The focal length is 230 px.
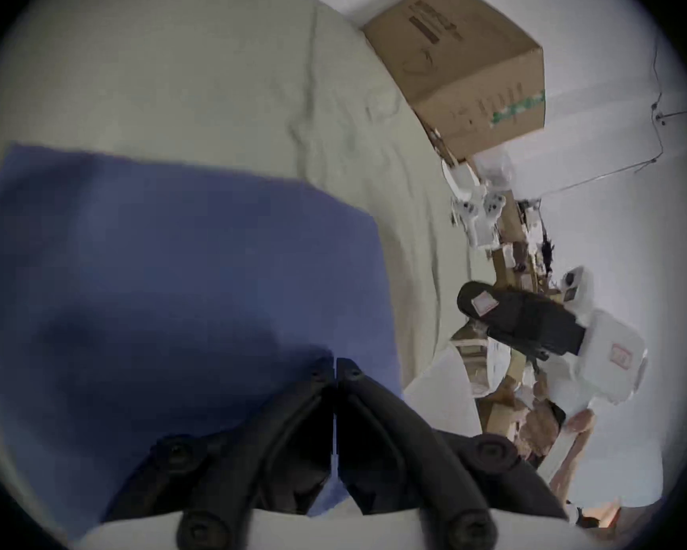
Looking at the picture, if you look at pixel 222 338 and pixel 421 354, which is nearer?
pixel 222 338

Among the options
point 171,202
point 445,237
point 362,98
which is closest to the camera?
point 171,202

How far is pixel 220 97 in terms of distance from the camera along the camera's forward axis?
118 millimetres

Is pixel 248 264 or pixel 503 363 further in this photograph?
pixel 503 363

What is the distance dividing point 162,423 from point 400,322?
0.206 m

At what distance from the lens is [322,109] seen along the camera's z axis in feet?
0.672

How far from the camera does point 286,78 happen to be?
0.175 m

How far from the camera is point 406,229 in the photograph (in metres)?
0.268

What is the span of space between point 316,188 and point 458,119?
787mm

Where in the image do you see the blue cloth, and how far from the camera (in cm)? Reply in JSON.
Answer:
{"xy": [168, 258], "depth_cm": 8.6}

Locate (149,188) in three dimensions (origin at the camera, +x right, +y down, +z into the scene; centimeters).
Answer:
(-9.9, -4.4, 8.1)

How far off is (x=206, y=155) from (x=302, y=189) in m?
0.072

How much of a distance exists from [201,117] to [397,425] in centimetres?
19.5

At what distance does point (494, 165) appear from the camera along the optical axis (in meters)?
0.963

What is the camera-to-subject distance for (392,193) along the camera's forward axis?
265 millimetres

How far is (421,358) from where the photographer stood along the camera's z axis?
0.238m

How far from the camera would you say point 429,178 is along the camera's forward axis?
41.0cm

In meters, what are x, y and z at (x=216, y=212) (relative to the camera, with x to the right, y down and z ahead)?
(-0.069, -0.034, 0.108)
